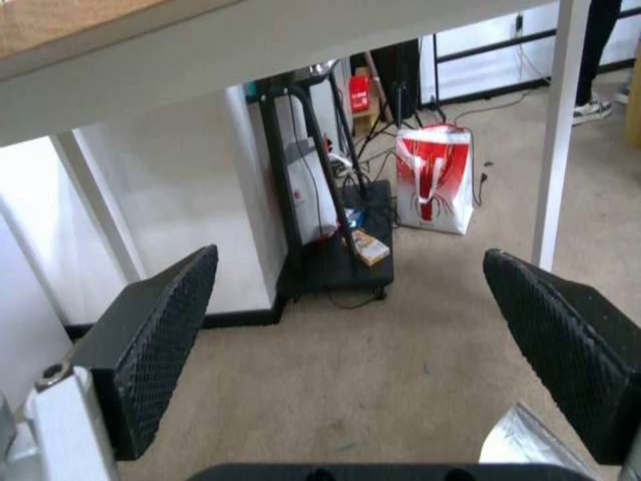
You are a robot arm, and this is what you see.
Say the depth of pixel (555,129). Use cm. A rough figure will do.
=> 64 cm or so.
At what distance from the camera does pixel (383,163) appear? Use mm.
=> Maybe 1915 mm.
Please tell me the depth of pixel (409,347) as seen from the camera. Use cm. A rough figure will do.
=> The depth is 92 cm.
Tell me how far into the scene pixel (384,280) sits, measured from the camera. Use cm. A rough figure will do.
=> Looks like 106 cm.
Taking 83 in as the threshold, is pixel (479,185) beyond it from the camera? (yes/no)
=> no
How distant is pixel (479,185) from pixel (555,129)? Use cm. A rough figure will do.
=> Roughly 94 cm.
